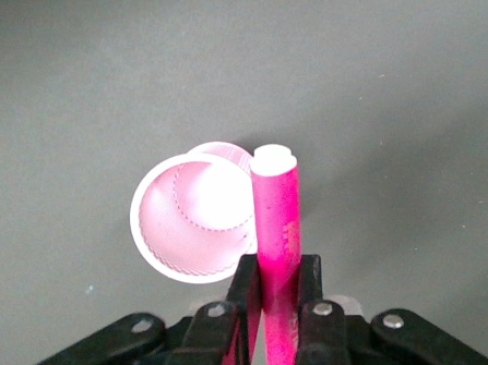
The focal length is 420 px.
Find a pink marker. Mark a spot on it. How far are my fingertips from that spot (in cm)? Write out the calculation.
Where the fingertips would meet: pixel (281, 298), depth ≈ 16.4 cm
Pink marker: pixel (274, 163), depth ≈ 13.3 cm
Forward = object depth − fingertip depth = 13.3 − 16.4 = -3.1 cm
Right of the fingertips ≈ 0.0 cm
Down from the fingertips ≈ -5.4 cm
Total distance = √(forward² + right² + down²) = √((-3.1)² + 0.0² + (-5.4)²) = 6.2 cm
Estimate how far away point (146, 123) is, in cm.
36.2
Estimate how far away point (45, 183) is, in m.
0.36
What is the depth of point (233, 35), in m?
0.36
